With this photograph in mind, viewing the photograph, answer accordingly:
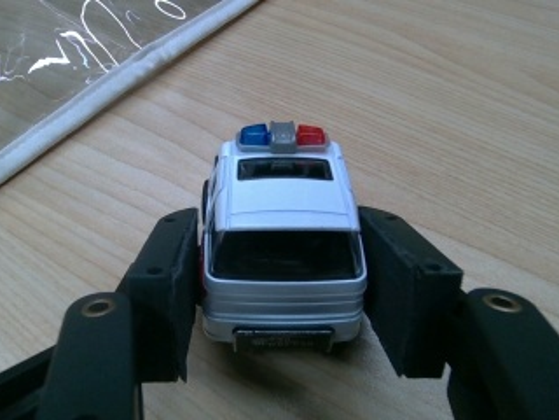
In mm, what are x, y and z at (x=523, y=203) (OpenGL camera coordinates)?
(85, 2, -141)

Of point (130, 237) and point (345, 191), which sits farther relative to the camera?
point (130, 237)

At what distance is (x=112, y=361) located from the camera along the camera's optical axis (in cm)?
5.1

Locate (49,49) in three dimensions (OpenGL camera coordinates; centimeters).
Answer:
(-11.2, 7.8, -17.5)

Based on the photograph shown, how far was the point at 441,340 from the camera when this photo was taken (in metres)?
0.07

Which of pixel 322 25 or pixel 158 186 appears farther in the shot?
pixel 322 25

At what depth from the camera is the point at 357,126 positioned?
0.16 m

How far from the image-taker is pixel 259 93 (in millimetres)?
166

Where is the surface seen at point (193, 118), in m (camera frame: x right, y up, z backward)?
(-0.036, 0.038, -0.155)

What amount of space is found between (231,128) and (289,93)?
3.3cm

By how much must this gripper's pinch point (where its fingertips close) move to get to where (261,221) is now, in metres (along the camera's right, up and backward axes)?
(-0.002, 0.006, 0.036)

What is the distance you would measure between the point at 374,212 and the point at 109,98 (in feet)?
0.39

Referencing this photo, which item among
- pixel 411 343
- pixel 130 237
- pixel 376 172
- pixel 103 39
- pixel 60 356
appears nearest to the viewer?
pixel 60 356

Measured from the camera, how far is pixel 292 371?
0.10m

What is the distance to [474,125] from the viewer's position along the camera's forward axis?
0.16 meters

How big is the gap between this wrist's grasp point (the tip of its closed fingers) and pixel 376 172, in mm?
54

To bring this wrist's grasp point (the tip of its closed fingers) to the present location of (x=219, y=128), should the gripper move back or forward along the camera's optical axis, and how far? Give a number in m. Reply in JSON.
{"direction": "forward", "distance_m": 0.040}

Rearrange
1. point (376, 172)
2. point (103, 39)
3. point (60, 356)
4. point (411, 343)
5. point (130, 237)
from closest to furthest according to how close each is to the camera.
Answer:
point (60, 356), point (411, 343), point (130, 237), point (376, 172), point (103, 39)

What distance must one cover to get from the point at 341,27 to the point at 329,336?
171mm

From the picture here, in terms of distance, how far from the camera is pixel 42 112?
151mm

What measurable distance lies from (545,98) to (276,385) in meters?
0.17

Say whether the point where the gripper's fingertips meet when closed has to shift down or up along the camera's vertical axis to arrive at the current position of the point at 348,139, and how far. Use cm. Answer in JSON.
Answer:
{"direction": "up", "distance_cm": 3.7}

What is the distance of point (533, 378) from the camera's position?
0.05 metres

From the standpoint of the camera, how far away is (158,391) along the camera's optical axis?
9.7cm

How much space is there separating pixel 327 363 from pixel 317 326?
0.03 m

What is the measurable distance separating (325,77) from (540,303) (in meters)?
0.12

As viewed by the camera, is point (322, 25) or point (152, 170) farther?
point (322, 25)
